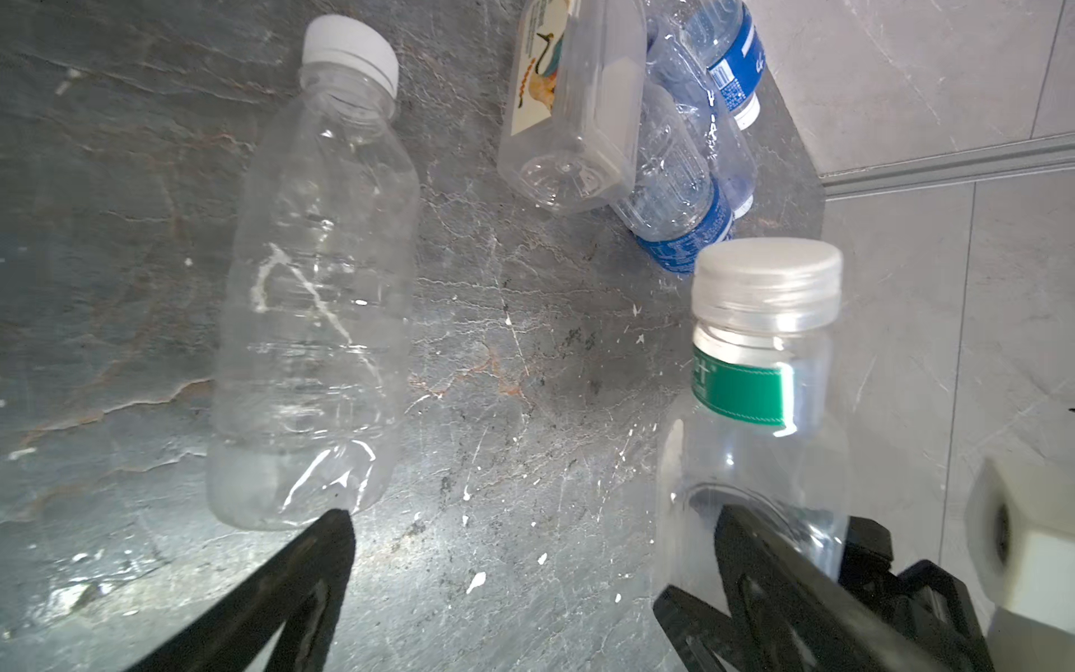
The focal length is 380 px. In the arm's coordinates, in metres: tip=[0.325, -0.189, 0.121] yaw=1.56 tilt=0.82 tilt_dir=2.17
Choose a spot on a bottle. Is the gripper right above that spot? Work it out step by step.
Bottle: pixel (569, 138)
Where the gripper would land: (379, 431)
Offset right in the image: about 0.060 m
Offset up in the image: about 0.123 m
Image right, in the arm's axes = (cos(yaw), sin(yaw)) = (cos(1.56), sin(1.56)) = (0.011, 1.000)
Image up, in the arm's axes = (-sin(yaw), cos(yaw)) = (-1.000, 0.011)
Move = offset right * image right + offset up * image up = 0.060 * (0.011, 1.000) + 0.123 * (-1.000, 0.011) = (-0.122, 0.061) m
Target = tip + move = (0.325, -0.189) + (-0.122, 0.061) = (0.203, -0.128) m
Length of the move = sqrt((-0.122)^2 + 0.061^2) = 0.136 m
Lined up (within 0.02 m)? 0.136 >= 0.02, so no
